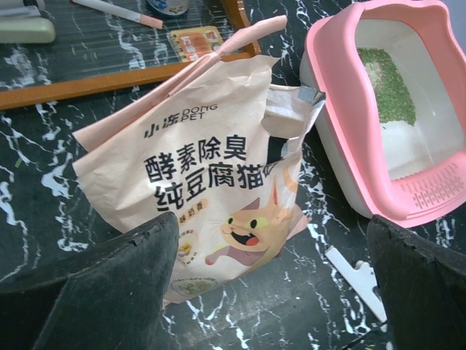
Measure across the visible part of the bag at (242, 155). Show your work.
Physical size ≈ 22.6 cm
Edges: (117, 228), (320, 110)
Apparent size = √((320 − 117)² + (228 − 110)²) = 235 px
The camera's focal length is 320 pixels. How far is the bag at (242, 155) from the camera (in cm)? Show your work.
Distance = focal length × physical size ÷ apparent size = 320 × 22.6 ÷ 235 = 30.8 cm
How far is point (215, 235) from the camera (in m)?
0.329
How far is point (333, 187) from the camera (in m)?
0.536
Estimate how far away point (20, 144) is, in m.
0.381
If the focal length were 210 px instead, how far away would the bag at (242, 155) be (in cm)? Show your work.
Distance = focal length × physical size ÷ apparent size = 210 × 22.6 ÷ 235 = 20.2 cm
